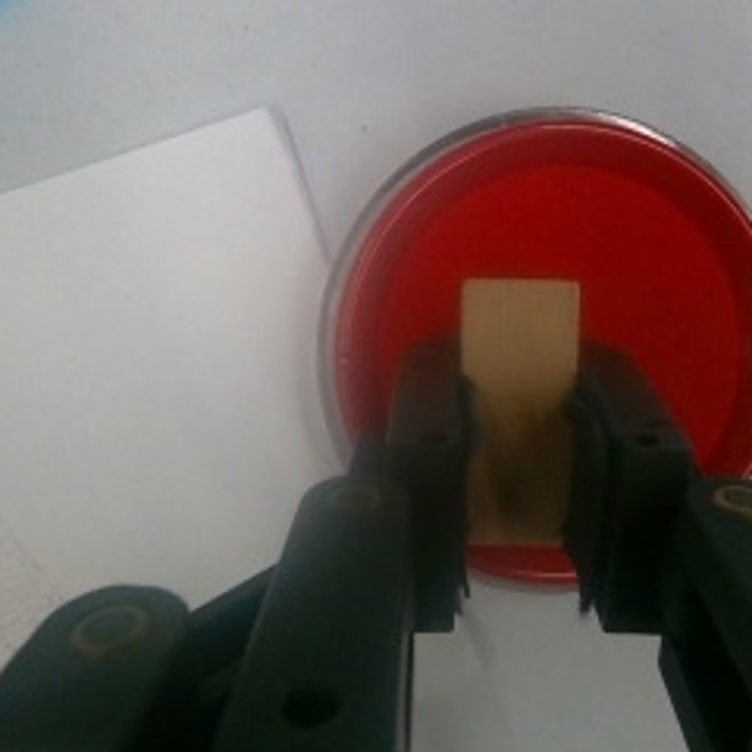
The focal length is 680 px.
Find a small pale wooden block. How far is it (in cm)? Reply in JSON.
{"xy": [521, 311], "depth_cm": 9.0}
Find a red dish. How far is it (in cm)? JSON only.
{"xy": [559, 195], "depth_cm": 11.0}
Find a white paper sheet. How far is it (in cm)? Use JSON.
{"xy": [61, 443], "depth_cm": 11.6}
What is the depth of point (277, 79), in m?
0.116
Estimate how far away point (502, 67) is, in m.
0.120
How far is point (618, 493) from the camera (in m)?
0.075
